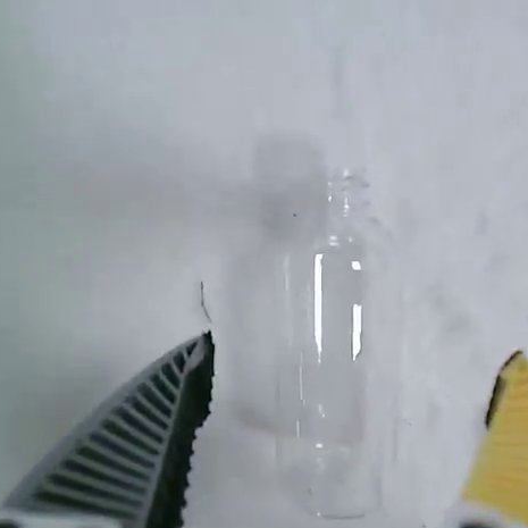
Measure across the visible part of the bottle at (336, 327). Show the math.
Actual span ≈ 13.6 cm
Edges: (324, 517), (347, 170)
Span in the image = √((347 - 324)² + (517 - 170)²) = 348 px
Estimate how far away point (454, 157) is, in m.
0.17
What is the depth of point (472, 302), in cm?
17.6
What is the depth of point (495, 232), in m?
0.17
